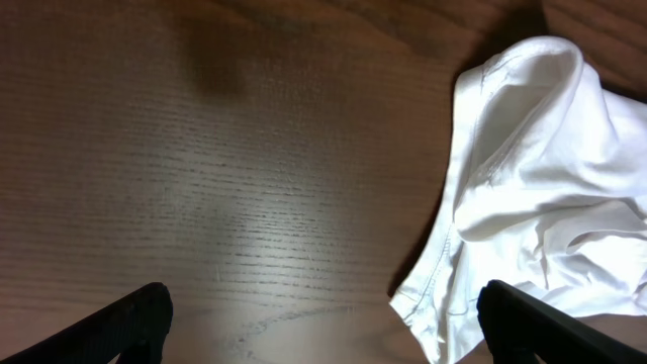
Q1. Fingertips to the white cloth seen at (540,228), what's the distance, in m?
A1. 0.205

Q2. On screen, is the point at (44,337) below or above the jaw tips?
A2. below

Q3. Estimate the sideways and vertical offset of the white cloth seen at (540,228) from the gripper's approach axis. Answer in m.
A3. 0.153 right, then 0.059 down

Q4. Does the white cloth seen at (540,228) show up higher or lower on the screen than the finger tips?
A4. higher

